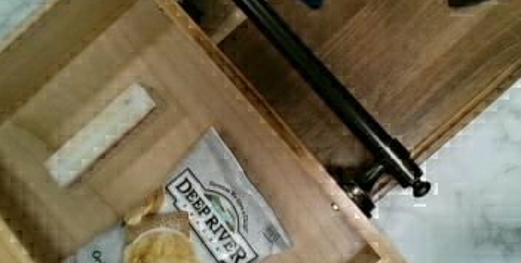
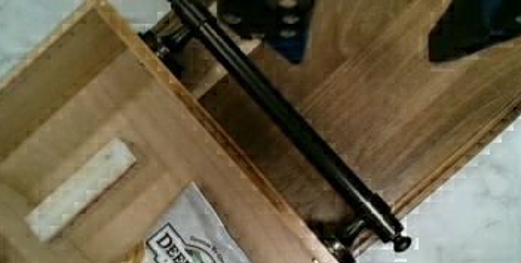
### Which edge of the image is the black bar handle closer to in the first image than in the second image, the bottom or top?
Top

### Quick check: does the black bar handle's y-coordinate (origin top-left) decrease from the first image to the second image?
No

